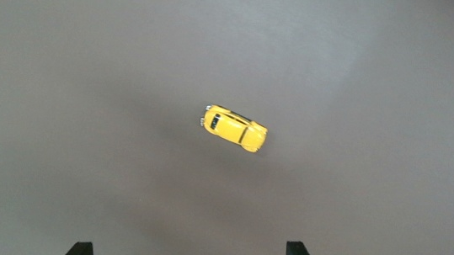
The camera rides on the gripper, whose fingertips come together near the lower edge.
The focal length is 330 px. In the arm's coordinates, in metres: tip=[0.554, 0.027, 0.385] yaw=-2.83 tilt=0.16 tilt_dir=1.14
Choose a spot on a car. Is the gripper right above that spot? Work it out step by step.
Car: pixel (219, 120)
Spot straight below the gripper: (230, 115)
Gap right in the image: about -0.017 m
Gap up in the image: about -0.007 m
Image right, in the arm's axes = (cos(yaw), sin(yaw)) = (cos(-2.83), sin(-2.83)) = (-0.952, -0.307)
Image up, in the arm's axes = (-sin(yaw), cos(yaw)) = (0.307, -0.952)
Move = gap right * image right + gap up * image up = -0.017 * (-0.952, -0.307) + (-0.007) * (0.307, -0.952) = (0.014, 0.012) m
New position = tip + move = (0.554, 0.027) + (0.014, 0.012) = (0.568, 0.039) m
Distance to move = sqrt(0.014^2 + 0.012^2) = 0.018 m
Lined up (within 0.02 m)? 0.018 < 0.02, so yes
